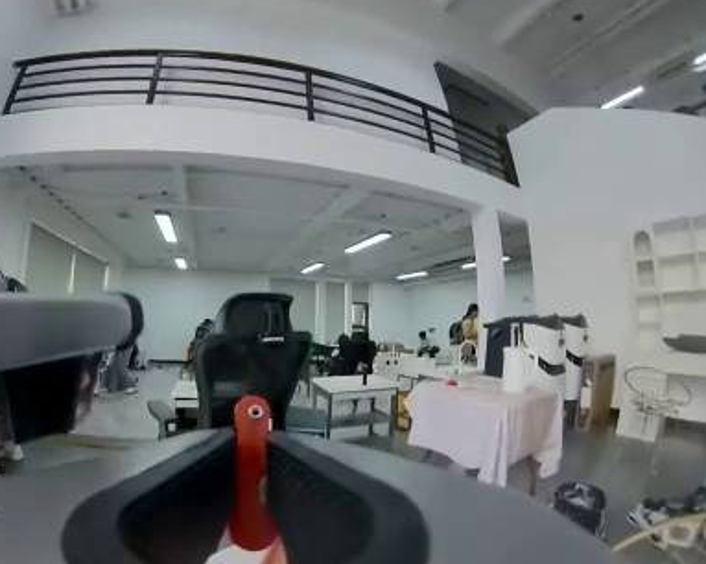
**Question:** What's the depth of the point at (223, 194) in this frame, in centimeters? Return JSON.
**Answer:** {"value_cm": 291.4}

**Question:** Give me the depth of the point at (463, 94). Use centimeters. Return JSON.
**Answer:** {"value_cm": 442.5}

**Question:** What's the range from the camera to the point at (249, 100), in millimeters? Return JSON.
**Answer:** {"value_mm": 2218}

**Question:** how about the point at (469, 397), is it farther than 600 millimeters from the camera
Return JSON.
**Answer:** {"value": true}

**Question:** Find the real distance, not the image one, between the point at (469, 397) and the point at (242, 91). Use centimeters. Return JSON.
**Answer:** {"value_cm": 294.3}

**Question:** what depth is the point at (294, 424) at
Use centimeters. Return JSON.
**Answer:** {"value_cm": 139.3}

